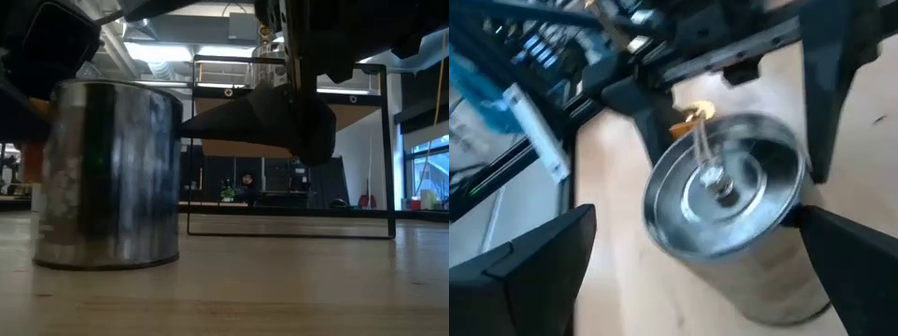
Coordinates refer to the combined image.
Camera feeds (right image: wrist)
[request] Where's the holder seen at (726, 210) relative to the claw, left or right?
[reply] right
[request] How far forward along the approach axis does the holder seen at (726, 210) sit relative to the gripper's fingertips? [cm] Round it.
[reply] 1cm
